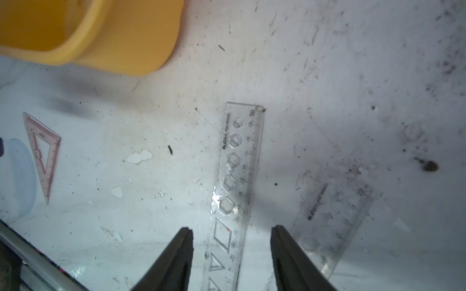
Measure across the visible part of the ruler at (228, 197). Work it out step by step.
True span: about 3.2 cm
Edge pixels: (212, 195), (250, 200)
Apparent span = sqrt((250 - 212)^2 + (200 - 195)^2) = 38 px
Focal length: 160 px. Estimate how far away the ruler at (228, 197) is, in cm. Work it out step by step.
Depth = focal length * true span / apparent span = 160 * 3.2 / 38 = 13.5 cm
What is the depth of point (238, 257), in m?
0.131
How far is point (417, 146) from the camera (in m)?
0.093
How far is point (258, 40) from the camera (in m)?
0.118
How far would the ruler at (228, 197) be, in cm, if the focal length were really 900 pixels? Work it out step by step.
Depth = focal length * true span / apparent span = 900 * 3.2 / 38 = 75.8 cm
